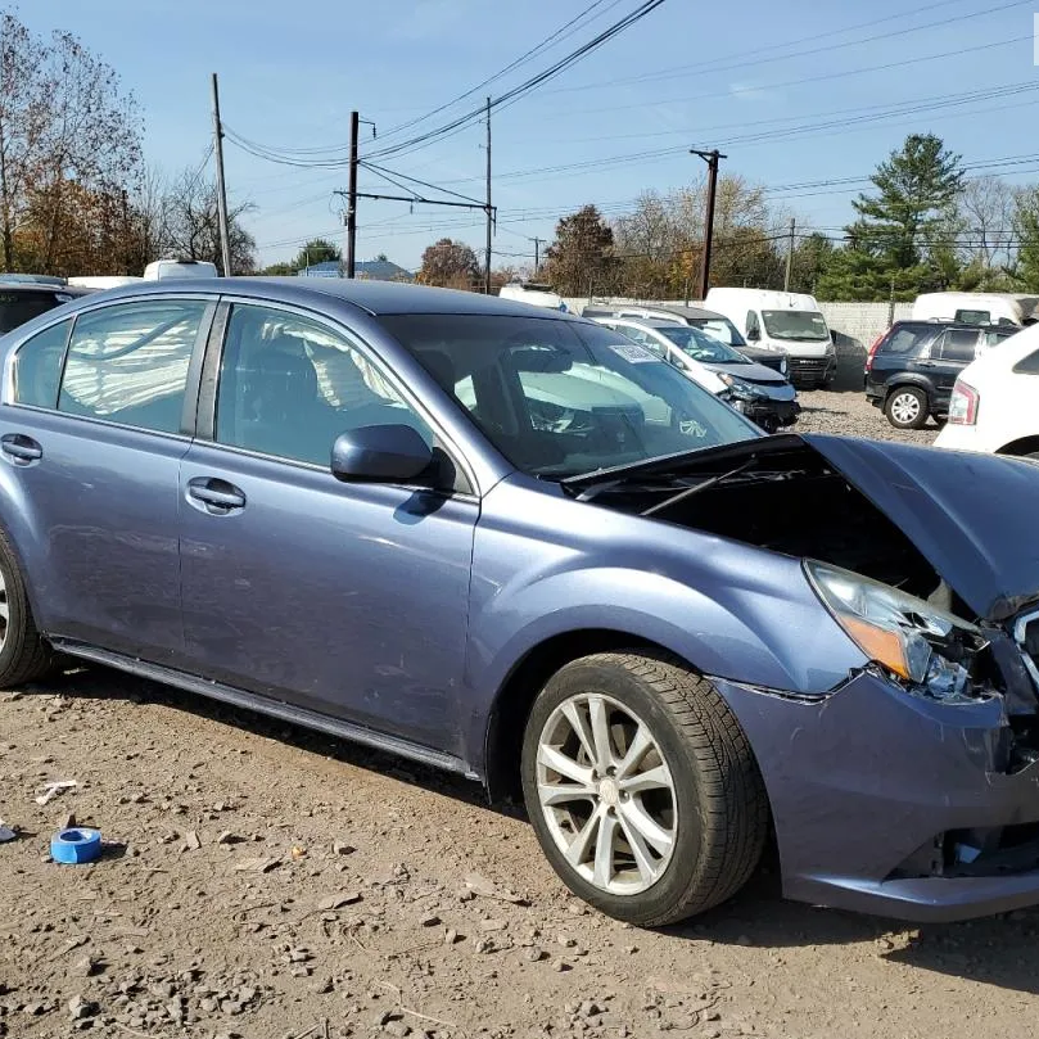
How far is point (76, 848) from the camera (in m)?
3.785
